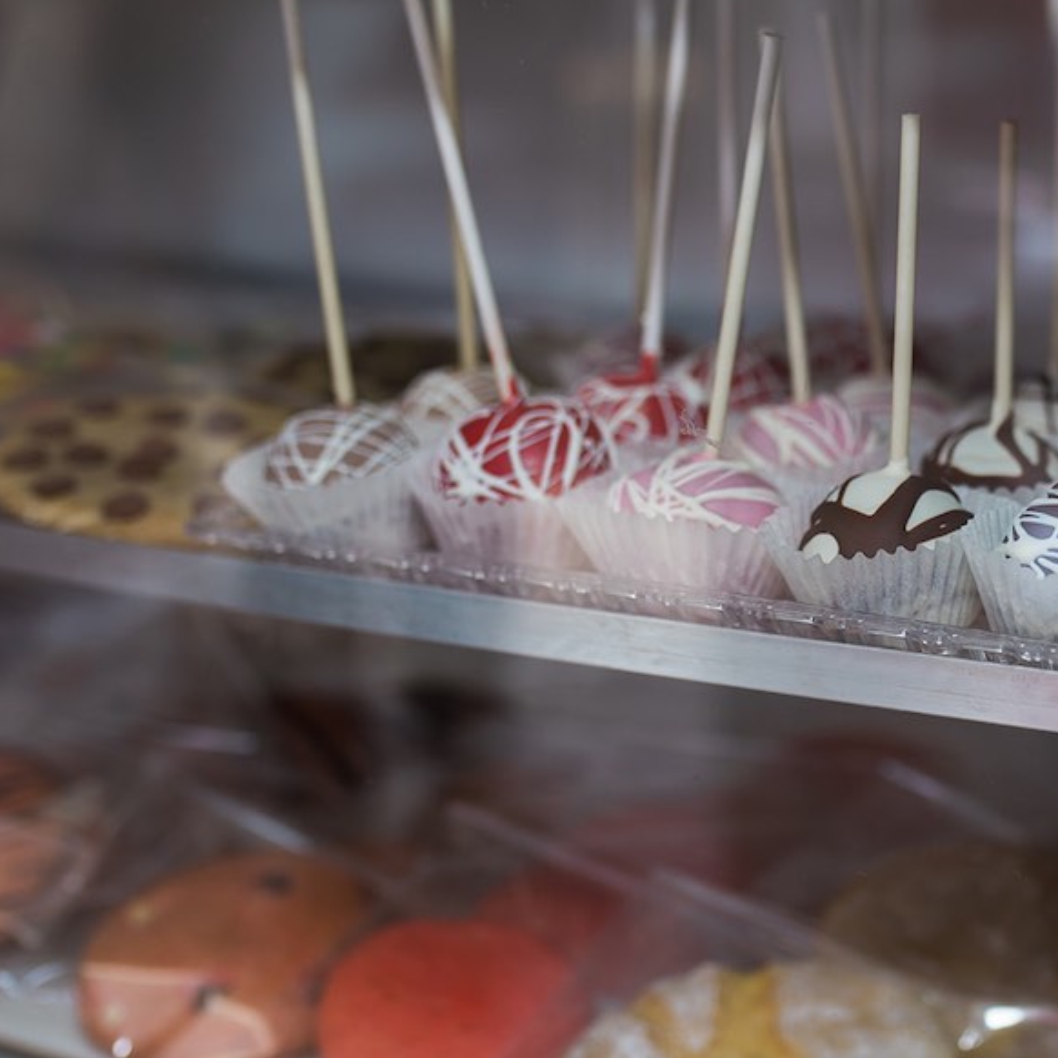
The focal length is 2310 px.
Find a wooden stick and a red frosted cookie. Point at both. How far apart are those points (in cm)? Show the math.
Wooden stick: at (317, 195), depth ≈ 52.8 cm
Red frosted cookie: at (219, 962), depth ≈ 56.0 cm
Gap across the image ≈ 18.5 cm
Depth gap = 56.0 - 52.8 = 3.2 cm
Distance = √(gap across the image² + depth gap²) = √(18.5² + 3.2²) = 18.8 cm
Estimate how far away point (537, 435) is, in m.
0.500
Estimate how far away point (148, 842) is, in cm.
62.2
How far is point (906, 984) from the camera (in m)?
0.545
